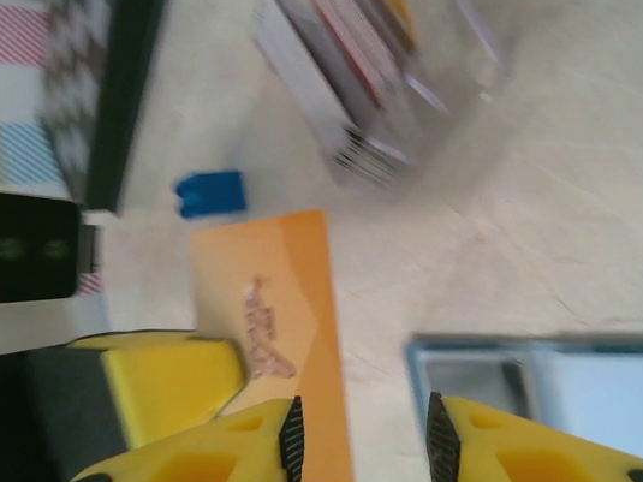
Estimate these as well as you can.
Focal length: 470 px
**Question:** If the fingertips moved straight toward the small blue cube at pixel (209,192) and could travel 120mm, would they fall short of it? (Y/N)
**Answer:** Y

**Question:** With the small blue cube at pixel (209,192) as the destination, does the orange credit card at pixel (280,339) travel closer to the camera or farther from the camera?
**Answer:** Farther

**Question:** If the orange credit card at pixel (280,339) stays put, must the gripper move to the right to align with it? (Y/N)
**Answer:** N

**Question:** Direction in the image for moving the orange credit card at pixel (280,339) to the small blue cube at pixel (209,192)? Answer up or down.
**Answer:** Up

